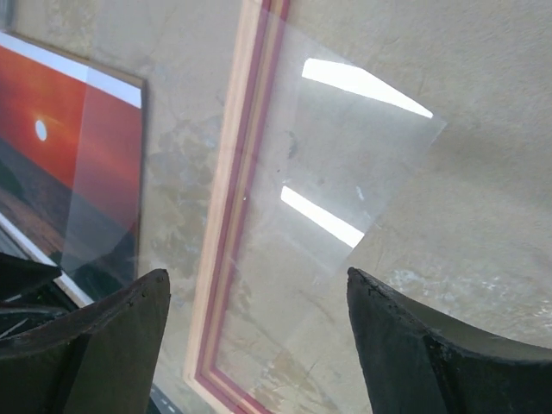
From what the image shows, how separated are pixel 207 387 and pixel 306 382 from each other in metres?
0.10

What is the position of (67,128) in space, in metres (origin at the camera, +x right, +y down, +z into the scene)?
(-0.230, -0.086, 0.402)

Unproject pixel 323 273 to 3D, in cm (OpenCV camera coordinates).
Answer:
(3.3, 4.6, 25.9)

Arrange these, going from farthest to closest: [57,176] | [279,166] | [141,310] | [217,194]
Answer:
[57,176]
[217,194]
[279,166]
[141,310]

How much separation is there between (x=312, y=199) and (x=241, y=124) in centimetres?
7.3

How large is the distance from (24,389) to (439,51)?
208 millimetres

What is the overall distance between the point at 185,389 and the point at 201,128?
283 mm

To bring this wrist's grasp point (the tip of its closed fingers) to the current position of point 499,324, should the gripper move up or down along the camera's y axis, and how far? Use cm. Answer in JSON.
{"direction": "down", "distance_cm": 3.5}

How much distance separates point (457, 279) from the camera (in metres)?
0.21

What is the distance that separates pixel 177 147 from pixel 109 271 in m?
0.20

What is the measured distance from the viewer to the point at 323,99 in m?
0.23

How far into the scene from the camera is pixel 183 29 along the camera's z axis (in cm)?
28.0

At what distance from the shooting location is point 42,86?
0.41 metres

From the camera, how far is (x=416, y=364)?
84 mm

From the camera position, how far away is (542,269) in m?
0.19

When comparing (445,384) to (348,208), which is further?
(348,208)

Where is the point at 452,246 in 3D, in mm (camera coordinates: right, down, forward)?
(96, 21, 207)

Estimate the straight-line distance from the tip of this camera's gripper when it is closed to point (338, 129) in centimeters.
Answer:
11.9

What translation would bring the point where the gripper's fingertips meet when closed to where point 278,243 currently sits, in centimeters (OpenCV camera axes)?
(0.9, -0.1, 12.8)

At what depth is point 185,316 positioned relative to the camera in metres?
0.36

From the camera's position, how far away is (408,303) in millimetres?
104

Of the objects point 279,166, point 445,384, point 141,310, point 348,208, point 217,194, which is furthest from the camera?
point 217,194

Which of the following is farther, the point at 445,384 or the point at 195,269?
the point at 195,269

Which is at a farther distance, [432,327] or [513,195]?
[513,195]

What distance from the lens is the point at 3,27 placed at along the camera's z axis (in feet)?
1.40

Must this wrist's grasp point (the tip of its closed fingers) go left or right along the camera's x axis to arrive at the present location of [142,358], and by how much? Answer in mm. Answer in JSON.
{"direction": "left", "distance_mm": 33}

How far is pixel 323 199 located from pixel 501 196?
99mm
